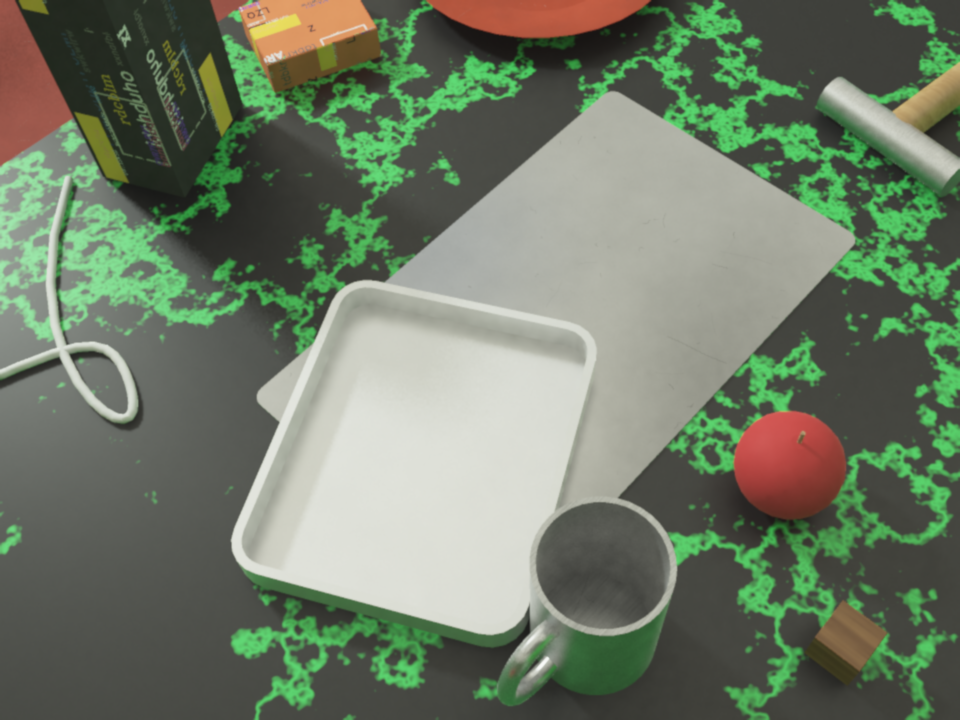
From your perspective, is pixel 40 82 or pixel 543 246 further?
pixel 40 82

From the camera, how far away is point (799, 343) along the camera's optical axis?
70.0cm

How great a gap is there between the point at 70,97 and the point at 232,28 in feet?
0.621

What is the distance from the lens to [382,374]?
0.696 m

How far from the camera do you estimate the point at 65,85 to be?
0.720 metres

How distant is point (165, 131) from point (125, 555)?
284 millimetres

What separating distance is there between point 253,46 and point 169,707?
1.648 feet

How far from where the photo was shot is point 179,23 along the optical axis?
0.720 m

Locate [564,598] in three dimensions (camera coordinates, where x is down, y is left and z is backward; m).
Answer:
(0.133, -0.047, -0.614)

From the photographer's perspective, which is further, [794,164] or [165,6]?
[794,164]

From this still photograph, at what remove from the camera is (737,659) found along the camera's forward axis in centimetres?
59.6

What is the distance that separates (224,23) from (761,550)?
58.5 cm

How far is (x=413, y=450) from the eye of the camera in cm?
66.7

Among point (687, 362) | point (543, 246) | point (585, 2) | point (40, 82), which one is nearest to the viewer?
point (687, 362)

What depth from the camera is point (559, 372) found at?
692 mm

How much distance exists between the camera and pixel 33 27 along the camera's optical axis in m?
0.680

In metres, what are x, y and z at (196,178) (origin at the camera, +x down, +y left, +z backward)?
(-0.131, 0.205, -0.794)

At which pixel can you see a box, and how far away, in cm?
(308, 38), 82.7 cm
